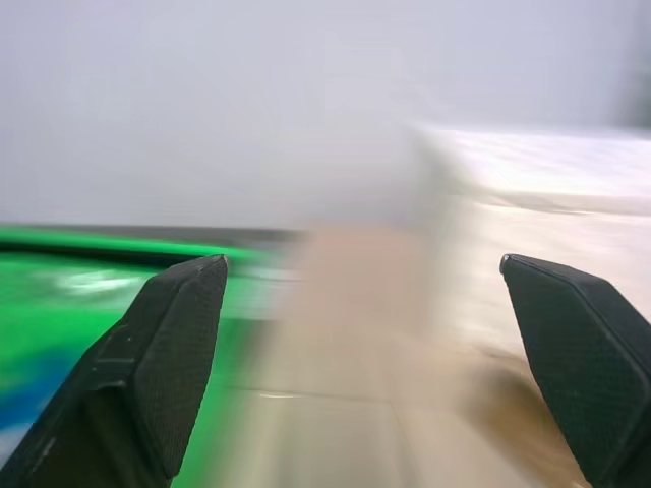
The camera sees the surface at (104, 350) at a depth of 6 cm.
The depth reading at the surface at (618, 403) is 6 cm.
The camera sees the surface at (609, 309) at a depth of 7 cm.
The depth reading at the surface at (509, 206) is 29 cm.
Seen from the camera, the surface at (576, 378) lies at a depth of 7 cm.
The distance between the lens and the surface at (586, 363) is 7 cm.
